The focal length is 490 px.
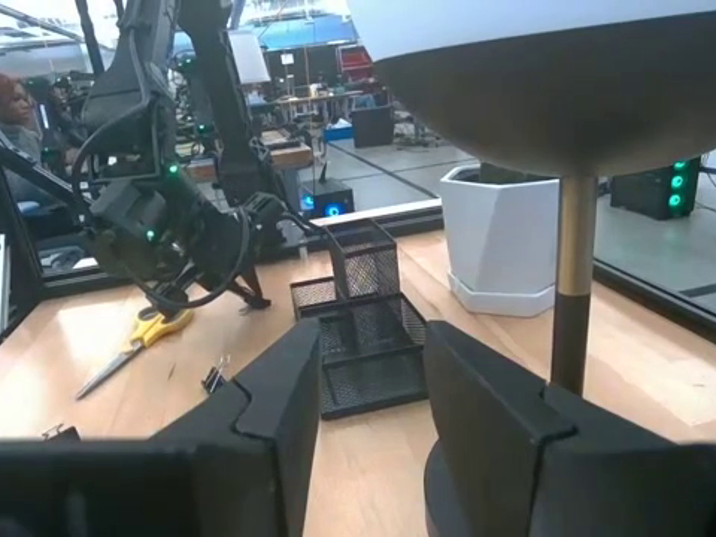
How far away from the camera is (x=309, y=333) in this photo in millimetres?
94

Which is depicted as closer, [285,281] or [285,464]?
[285,464]

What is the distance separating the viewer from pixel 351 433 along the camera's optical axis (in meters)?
0.378

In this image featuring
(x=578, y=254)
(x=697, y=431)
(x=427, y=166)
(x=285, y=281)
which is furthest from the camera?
(x=427, y=166)

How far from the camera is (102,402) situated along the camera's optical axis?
44.2 centimetres

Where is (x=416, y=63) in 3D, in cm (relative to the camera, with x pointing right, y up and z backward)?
(2.1, 7.3, -17.2)

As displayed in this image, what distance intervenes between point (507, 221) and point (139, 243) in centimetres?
35.3

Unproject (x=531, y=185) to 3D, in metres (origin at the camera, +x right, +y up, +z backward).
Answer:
(0.168, 0.080, -0.475)

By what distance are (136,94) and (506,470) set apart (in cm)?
46.9

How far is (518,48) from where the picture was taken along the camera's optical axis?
14.4 cm

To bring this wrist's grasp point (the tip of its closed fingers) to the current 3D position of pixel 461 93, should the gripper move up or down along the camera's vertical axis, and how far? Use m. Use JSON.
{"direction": "up", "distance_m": 0.079}

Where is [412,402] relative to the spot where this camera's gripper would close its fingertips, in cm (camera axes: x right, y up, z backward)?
(4.1, -9.4, -29.9)

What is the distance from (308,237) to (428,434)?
46.9cm

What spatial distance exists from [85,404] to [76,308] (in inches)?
11.02

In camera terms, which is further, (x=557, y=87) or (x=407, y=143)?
(x=407, y=143)

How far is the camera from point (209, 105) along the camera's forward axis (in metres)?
0.634

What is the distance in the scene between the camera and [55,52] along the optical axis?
3475 mm

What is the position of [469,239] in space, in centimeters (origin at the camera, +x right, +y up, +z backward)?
(11.9, 3.1, -52.5)

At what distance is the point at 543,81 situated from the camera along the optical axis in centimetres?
15.1

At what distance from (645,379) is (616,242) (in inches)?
113.03

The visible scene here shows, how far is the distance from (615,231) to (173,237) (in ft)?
10.558

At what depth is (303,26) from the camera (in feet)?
13.457

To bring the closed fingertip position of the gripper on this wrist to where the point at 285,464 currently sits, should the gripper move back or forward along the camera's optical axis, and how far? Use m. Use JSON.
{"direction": "back", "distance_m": 0.045}

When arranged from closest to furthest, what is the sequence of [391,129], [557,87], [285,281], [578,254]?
[557,87] → [578,254] → [285,281] → [391,129]

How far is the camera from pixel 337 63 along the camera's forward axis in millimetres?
4305

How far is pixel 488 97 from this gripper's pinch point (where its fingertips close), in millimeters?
101

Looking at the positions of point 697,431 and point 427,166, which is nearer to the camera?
point 697,431
